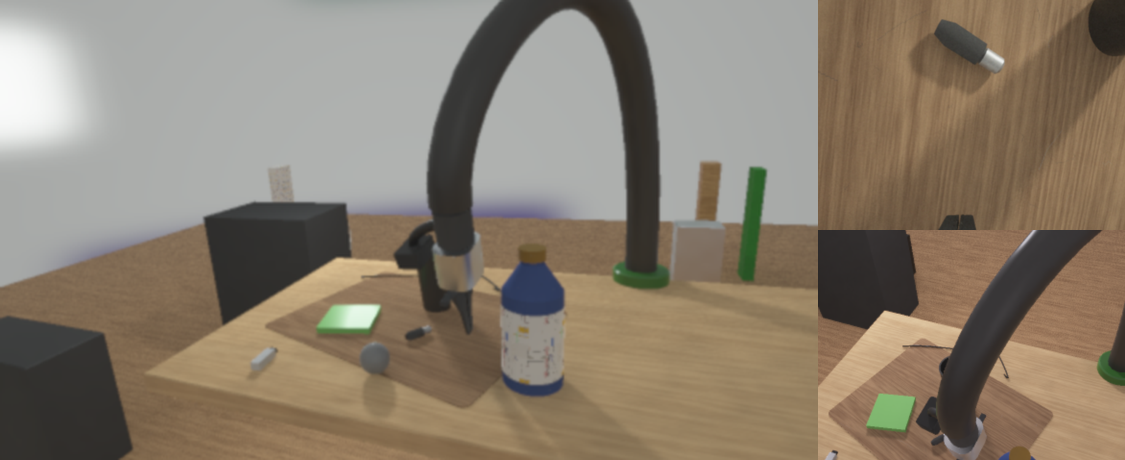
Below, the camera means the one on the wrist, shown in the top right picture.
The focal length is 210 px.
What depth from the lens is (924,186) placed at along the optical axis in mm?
126

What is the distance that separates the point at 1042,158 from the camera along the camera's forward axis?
14.1 centimetres

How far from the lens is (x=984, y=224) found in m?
0.138

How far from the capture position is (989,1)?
121mm

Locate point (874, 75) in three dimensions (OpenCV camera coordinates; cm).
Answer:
(-5.1, -2.1, 11.4)

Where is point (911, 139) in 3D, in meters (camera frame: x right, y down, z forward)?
(-0.034, 0.014, 0.122)

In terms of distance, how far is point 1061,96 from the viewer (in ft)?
0.453

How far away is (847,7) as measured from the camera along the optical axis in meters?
0.108

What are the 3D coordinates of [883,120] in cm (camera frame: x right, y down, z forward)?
(-4.8, 0.3, 11.7)

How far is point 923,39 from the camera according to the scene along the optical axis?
11.7cm

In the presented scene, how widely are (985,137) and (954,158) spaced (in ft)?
0.075

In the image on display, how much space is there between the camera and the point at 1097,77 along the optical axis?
142 millimetres

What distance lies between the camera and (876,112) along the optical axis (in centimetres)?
11.6
